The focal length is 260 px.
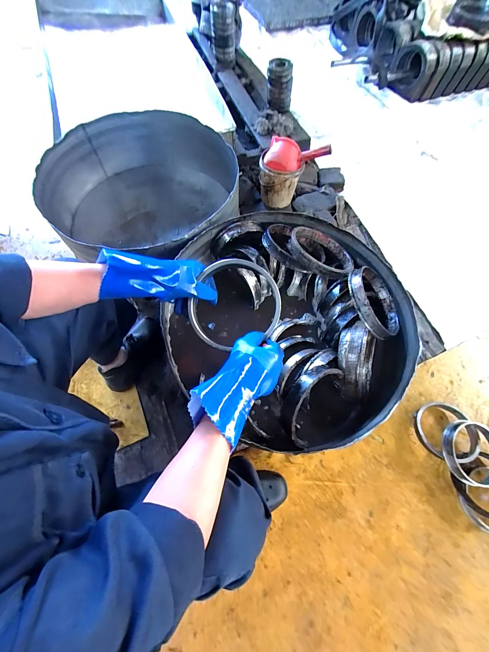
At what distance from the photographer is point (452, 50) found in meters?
1.38

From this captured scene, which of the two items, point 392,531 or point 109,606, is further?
point 392,531

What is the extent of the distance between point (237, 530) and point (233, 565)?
34 millimetres

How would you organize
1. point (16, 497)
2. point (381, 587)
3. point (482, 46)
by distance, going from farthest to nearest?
point (482, 46), point (381, 587), point (16, 497)

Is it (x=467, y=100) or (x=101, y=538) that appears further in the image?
(x=467, y=100)

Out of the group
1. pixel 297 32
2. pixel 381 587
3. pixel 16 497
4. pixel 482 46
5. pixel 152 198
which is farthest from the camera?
pixel 297 32

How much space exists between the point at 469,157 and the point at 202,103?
1.51 m

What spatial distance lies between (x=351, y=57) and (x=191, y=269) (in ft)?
6.35

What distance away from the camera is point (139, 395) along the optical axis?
85.9 centimetres

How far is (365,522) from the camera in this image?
74.5cm

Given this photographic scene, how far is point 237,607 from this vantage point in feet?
2.18

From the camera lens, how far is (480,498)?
789 mm

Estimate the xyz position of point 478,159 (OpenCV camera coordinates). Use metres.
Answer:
(1.318, -0.938, 1.460)

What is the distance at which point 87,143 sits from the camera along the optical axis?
0.85 meters

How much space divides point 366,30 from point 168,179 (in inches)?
71.25

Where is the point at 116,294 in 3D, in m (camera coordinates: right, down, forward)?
(-0.225, -0.056, 0.457)

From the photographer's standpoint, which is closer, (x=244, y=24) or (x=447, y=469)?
(x=447, y=469)

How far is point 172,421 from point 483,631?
0.98 metres

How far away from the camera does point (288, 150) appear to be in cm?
98.8

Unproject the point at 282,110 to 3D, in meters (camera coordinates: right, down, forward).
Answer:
(0.191, -1.075, 1.296)

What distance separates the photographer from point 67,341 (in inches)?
18.20

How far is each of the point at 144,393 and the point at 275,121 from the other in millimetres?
1308

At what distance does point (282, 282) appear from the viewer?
2.329 feet
